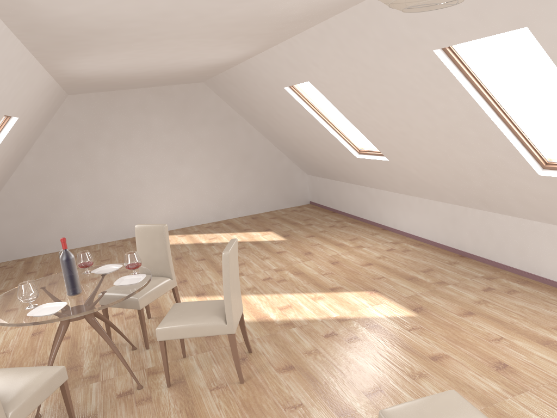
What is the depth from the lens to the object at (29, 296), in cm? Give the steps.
Edges: (28, 280), (28, 309)
Actual size across the line of sight ≈ 20.8 cm
Size in the image = 309 − 280 = 29 px
Focal length ≈ 480 px
Distance = focal length × actual size ÷ size in the image = 480 × 20.8 ÷ 29 = 344.3 cm
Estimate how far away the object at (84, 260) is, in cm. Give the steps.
Edges: (85, 250), (85, 273)
Actual size across the line of sight ≈ 19.9 cm
Size in the image = 273 − 250 = 23 px
Distance = focal length × actual size ÷ size in the image = 480 × 19.9 ÷ 23 = 415.3 cm
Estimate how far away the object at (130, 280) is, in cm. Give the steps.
Edges: (114, 281), (145, 277)
Actual size across the line of sight ≈ 24.2 cm
Size in the image = √((145 − 114)² + (281 − 277)²) = 31 px
Distance = focal length × actual size ÷ size in the image = 480 × 24.2 ÷ 31 = 374.7 cm
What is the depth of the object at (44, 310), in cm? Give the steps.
Edges: (28, 312), (65, 306)
Actual size across the line of sight ≈ 25.1 cm
Size in the image = √((65 − 28)² + (312 − 306)²) = 37 px
Distance = focal length × actual size ÷ size in the image = 480 × 25.1 ÷ 37 = 325.6 cm
